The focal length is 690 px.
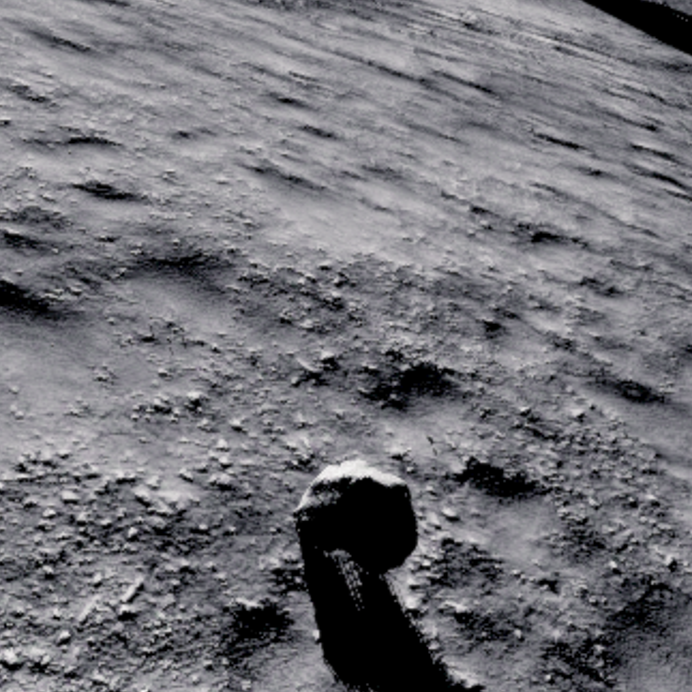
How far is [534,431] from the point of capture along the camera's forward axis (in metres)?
6.17

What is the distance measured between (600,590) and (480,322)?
2.69 meters

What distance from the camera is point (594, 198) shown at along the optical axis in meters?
11.4

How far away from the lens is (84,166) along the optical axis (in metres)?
6.38

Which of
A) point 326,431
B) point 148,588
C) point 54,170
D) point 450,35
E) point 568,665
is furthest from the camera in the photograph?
point 450,35

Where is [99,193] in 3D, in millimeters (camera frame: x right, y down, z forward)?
(-2333, -1438, 6097)

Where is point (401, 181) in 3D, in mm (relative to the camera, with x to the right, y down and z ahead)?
(726, -2252, 9190)

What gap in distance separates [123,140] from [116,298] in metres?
2.80

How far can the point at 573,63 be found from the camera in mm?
20856

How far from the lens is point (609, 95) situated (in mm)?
18458

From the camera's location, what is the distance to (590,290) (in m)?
8.62

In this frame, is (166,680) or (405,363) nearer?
(166,680)

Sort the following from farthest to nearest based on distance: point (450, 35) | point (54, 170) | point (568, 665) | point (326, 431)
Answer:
1. point (450, 35)
2. point (54, 170)
3. point (326, 431)
4. point (568, 665)

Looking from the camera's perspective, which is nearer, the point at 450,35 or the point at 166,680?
the point at 166,680

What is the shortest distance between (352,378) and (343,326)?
62 centimetres

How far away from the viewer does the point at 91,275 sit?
5.24m

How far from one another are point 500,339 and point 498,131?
6801mm

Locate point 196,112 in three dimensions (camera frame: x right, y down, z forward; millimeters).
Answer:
(-1968, -3082, 8496)

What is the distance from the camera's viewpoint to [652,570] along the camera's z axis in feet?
18.2

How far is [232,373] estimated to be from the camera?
517cm

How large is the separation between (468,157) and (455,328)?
496cm

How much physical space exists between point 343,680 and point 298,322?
2.82 m

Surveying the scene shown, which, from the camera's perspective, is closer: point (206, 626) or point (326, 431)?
point (206, 626)
